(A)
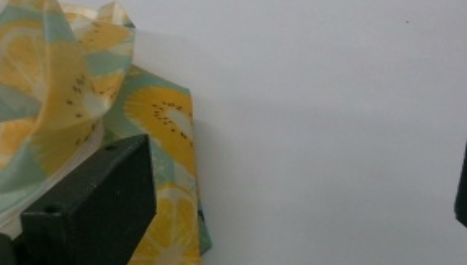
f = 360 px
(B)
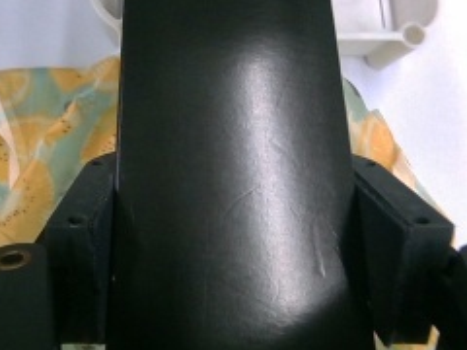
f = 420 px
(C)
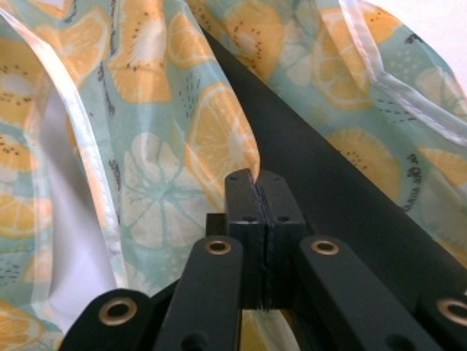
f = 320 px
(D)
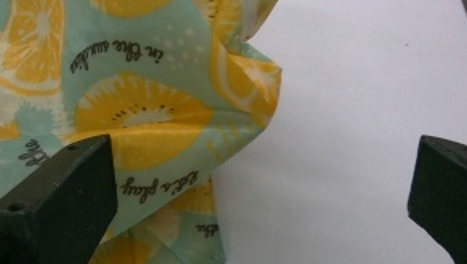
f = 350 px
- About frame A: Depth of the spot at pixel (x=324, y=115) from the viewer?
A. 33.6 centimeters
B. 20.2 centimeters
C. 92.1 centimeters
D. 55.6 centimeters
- B
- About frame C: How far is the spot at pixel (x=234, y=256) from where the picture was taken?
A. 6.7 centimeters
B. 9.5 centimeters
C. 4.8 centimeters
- A
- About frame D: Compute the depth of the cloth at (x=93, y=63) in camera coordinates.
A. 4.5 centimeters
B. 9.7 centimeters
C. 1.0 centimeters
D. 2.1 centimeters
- B
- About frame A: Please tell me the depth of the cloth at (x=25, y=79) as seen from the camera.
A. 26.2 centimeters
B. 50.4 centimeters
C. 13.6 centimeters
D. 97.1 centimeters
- C
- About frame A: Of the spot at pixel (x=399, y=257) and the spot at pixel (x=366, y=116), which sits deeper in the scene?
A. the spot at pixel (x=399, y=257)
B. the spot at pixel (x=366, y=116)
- B
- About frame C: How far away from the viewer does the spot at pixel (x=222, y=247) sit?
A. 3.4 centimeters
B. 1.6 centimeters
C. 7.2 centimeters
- C
